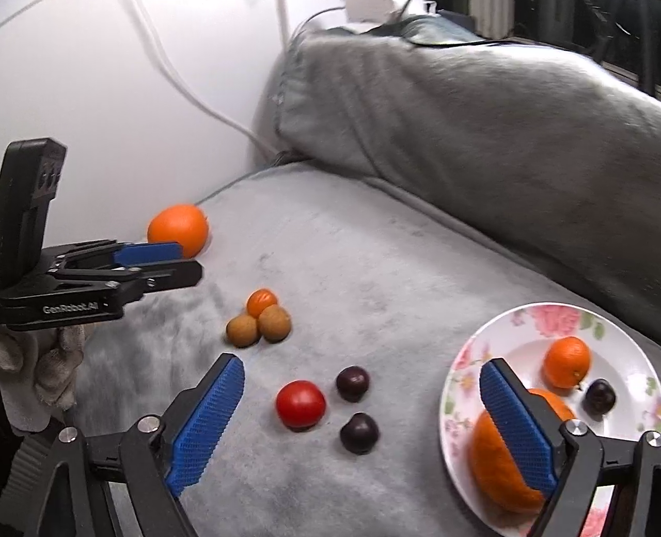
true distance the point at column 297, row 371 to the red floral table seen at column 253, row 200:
Not in this picture
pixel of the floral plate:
column 617, row 334
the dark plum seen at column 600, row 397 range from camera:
14 cm
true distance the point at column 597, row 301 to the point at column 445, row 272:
16 cm
